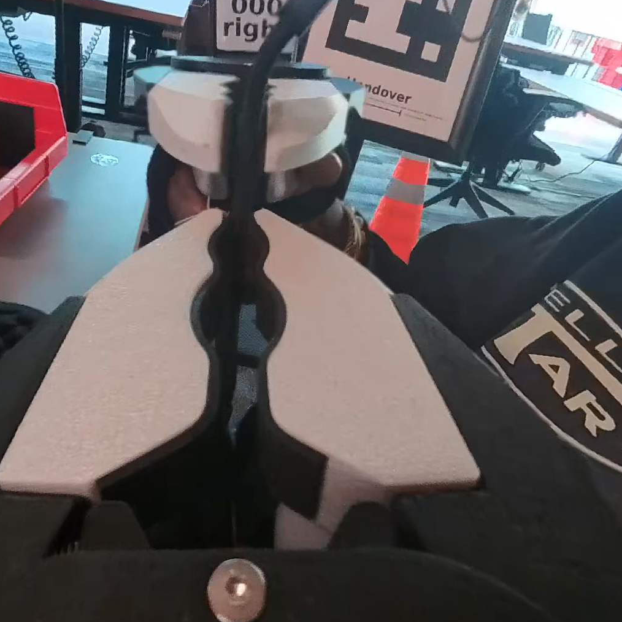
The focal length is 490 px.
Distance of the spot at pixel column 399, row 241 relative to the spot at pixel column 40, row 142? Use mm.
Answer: roughly 1220 millimetres
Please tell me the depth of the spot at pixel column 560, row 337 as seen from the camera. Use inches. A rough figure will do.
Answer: roughly 12 inches
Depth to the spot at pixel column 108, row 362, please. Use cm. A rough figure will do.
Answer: roughly 8 centimetres
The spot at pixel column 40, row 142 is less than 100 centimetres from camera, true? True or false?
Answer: true
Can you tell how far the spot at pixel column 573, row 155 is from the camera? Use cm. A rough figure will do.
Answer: roughly 406 centimetres
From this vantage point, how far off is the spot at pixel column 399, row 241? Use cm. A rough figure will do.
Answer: roughly 158 centimetres
